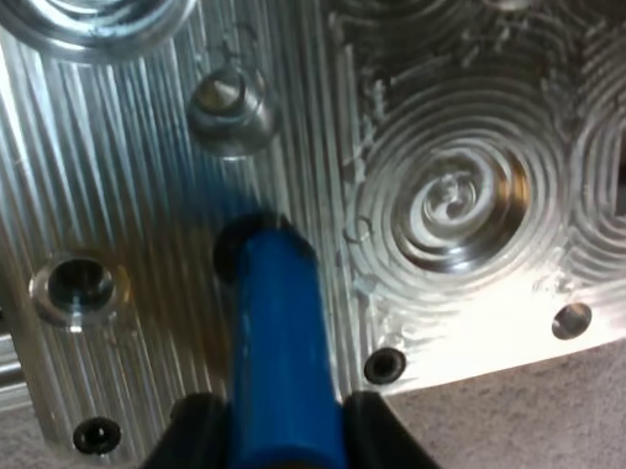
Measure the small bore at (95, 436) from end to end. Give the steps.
Physical size ≈ 1.0 cm
Endpoints: (73, 436), (120, 436)
Apparent size = 120 − 73 = 47 px
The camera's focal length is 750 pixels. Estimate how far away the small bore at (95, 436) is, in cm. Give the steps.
Depth = focal length × physical size / apparent size = 750 × 1.0 / 47 = 16.0 cm
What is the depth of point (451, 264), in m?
0.167
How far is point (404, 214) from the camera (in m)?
0.159
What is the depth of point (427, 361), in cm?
17.7
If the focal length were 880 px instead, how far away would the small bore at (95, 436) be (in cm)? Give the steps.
Depth = focal length × physical size / apparent size = 880 × 1.0 / 47 = 18.7 cm
